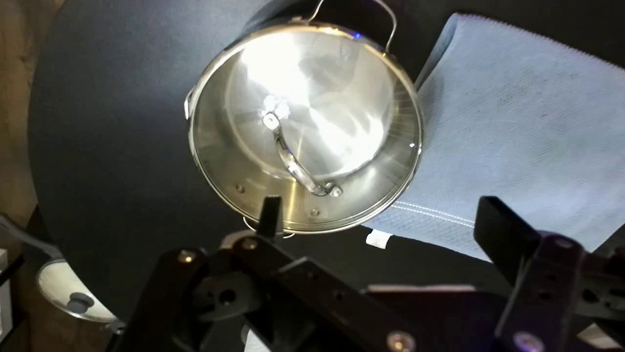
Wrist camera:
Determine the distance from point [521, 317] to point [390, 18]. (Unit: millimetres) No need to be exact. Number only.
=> 392
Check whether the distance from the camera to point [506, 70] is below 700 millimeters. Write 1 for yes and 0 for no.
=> 1
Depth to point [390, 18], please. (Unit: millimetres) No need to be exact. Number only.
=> 406
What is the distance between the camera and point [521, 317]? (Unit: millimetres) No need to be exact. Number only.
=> 76
